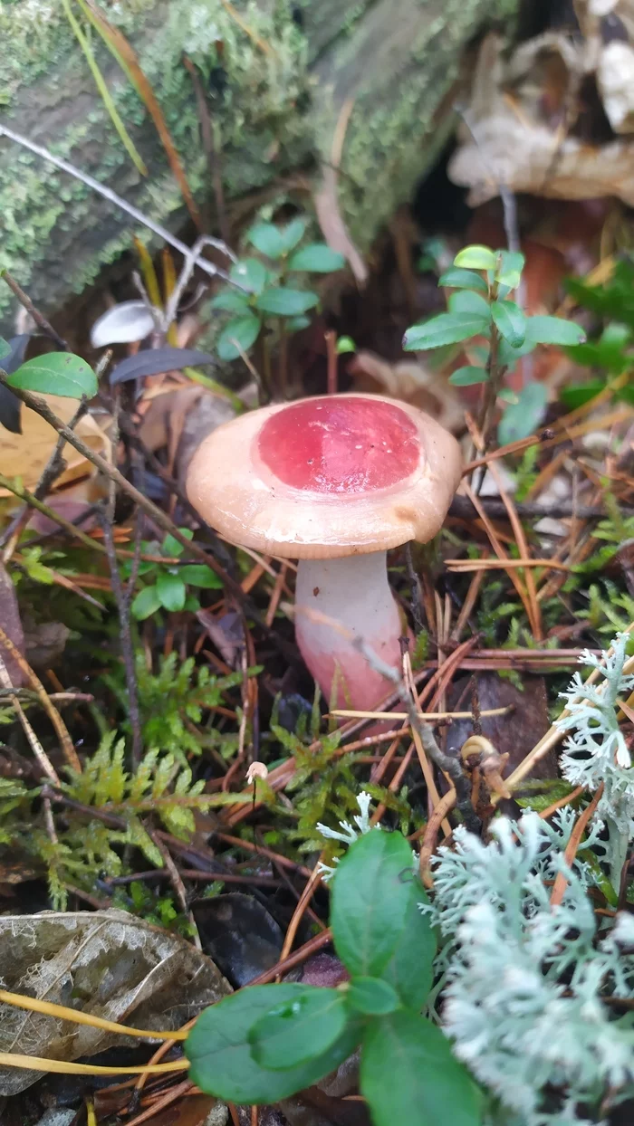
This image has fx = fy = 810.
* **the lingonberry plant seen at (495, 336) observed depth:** 19.3 centimetres
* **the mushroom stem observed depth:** 19.5 centimetres
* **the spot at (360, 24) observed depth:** 25.8 centimetres
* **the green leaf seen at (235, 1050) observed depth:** 11.6 centimetres
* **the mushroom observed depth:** 15.7 centimetres
